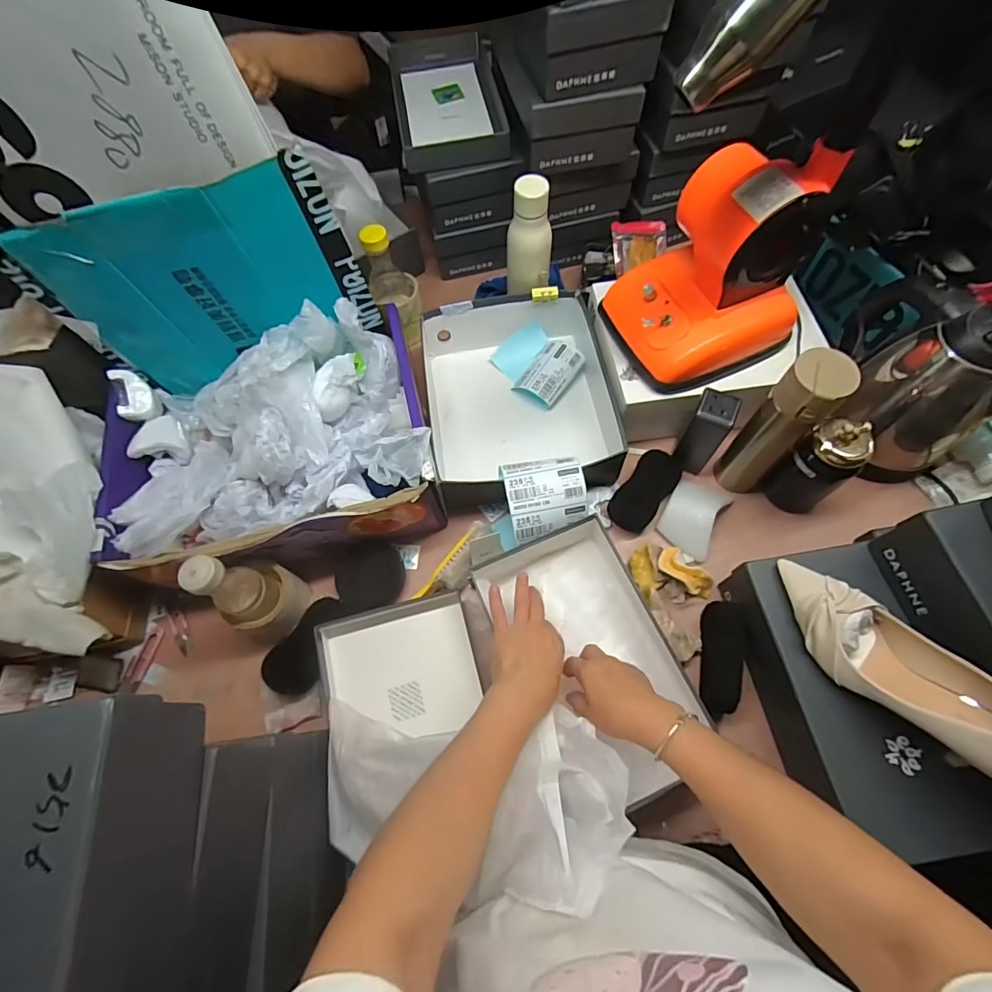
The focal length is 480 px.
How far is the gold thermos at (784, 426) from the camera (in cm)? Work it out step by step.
Opposite edges: (717, 481), (848, 356)
True size across the view ≈ 22.5 cm
Apparent size = √((848 − 717)² + (481 − 356)²) = 181 px
Distance from the camera = focal length × true size ÷ apparent size = 480 × 22.5 ÷ 181 = 59.7 cm
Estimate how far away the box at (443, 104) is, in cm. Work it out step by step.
Opposite edges: (440, 36), (460, 168)
True size across the view ≈ 22.3 cm
Apparent size = √((460 − 440)² + (168 − 36)²) = 134 px
Distance from the camera = focal length × true size ÷ apparent size = 480 × 22.3 ÷ 134 = 79.9 cm
